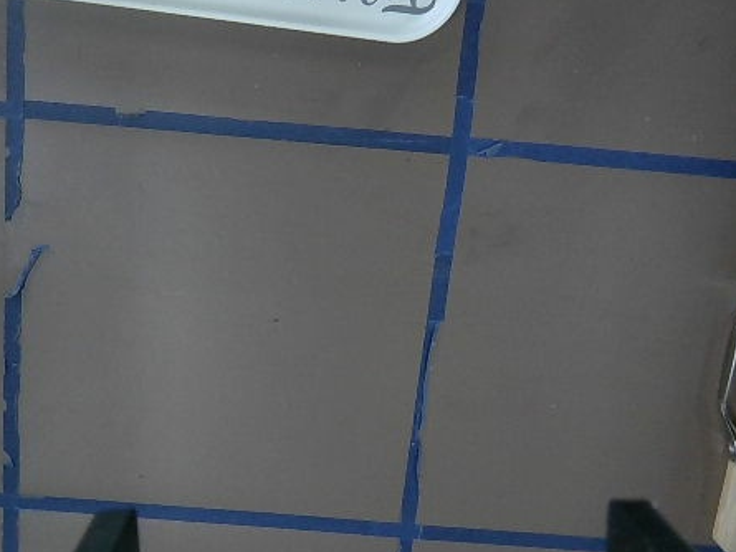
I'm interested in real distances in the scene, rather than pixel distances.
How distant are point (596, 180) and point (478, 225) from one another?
69mm

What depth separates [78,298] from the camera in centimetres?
42.9

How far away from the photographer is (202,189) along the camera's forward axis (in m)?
0.420

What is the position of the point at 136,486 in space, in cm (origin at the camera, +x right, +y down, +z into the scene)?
(-14.0, 12.8, 46.3)

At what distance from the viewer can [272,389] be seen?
1.489ft

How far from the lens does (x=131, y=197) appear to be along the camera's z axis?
16.43 inches

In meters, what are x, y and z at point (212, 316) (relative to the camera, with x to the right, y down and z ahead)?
(-0.089, 0.023, 0.439)

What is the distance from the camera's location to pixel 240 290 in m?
0.437

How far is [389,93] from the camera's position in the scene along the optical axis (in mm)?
416

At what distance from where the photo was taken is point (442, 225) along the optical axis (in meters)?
0.437

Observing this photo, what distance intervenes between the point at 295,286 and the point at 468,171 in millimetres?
117

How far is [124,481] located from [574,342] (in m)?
0.280

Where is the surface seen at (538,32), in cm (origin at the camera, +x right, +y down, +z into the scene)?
(9.1, -13.1, 41.4)

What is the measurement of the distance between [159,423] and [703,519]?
33.8cm

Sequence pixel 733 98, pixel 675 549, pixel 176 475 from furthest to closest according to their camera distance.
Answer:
pixel 176 475 → pixel 733 98 → pixel 675 549

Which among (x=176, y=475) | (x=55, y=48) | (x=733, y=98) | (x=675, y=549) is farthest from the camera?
(x=176, y=475)

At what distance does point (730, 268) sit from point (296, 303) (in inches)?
9.78

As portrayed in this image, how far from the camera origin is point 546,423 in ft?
1.550

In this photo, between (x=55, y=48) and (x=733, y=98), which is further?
(x=733, y=98)

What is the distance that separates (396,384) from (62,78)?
0.837 ft

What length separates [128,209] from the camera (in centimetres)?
41.9

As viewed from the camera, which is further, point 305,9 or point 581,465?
point 581,465

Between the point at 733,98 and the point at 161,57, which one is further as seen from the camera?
the point at 733,98
